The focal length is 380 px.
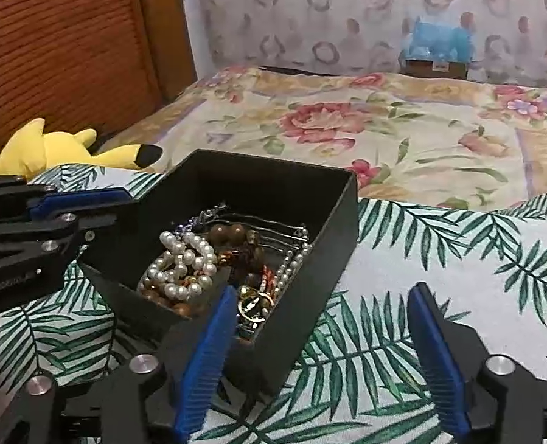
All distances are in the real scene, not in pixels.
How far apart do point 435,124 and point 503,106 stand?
28.9 cm

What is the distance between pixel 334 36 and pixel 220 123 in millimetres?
1106

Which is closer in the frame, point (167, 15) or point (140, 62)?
point (140, 62)

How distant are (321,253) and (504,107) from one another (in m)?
1.115

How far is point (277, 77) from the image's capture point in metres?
1.368

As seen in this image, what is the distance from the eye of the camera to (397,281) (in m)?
0.223

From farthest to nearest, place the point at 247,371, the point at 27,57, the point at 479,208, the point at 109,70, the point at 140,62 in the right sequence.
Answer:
the point at 140,62, the point at 109,70, the point at 27,57, the point at 479,208, the point at 247,371

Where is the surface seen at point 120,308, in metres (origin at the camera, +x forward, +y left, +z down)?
(0.208, 0.092, 0.052)

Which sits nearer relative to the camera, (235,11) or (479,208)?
(479,208)

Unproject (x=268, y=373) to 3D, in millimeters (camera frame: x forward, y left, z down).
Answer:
(163, 4, 70)

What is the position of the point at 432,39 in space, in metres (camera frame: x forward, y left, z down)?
(1.605, -0.785, -0.919)

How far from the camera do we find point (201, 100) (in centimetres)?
125.1

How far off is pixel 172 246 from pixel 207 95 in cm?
117.7

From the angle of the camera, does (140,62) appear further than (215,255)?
Yes

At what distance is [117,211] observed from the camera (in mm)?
184

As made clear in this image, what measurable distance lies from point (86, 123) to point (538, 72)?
6.652 ft

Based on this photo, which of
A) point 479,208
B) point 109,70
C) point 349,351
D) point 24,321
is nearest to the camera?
point 349,351

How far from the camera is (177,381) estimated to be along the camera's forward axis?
74 millimetres

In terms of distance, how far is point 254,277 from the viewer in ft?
0.731

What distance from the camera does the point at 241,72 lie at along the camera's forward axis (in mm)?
1404

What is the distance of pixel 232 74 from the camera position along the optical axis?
1.404m

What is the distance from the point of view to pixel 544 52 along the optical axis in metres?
1.362

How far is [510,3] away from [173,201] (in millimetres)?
1923
